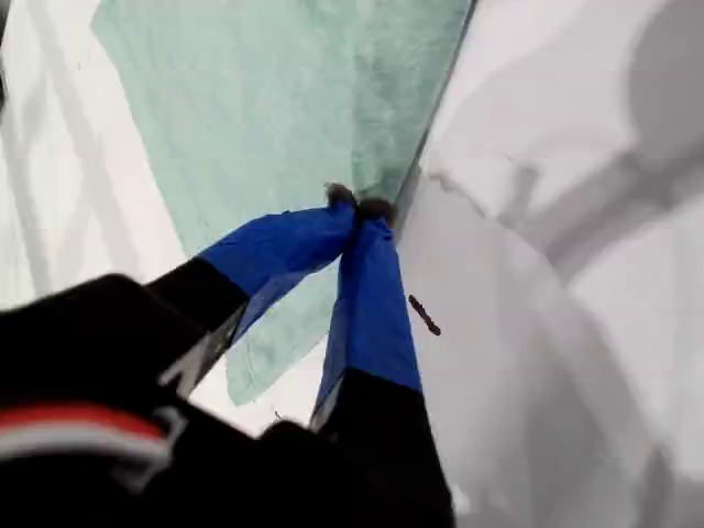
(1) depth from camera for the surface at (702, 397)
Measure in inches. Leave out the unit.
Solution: 4.8
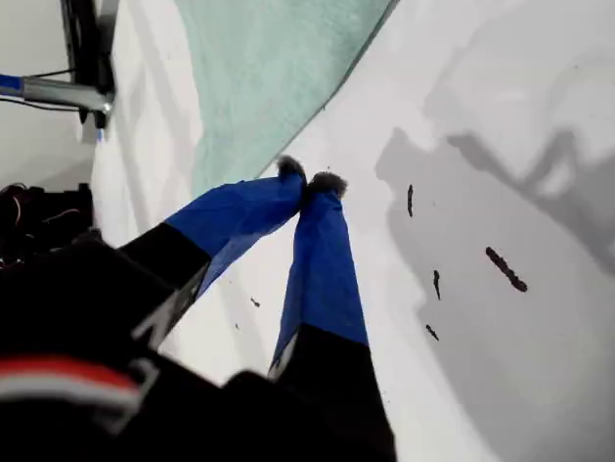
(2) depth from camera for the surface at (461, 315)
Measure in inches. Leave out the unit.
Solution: 7.5
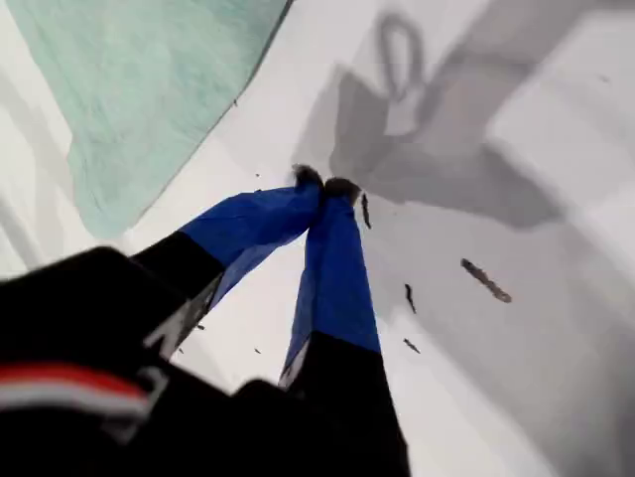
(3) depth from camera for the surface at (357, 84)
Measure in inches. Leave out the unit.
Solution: 7.0
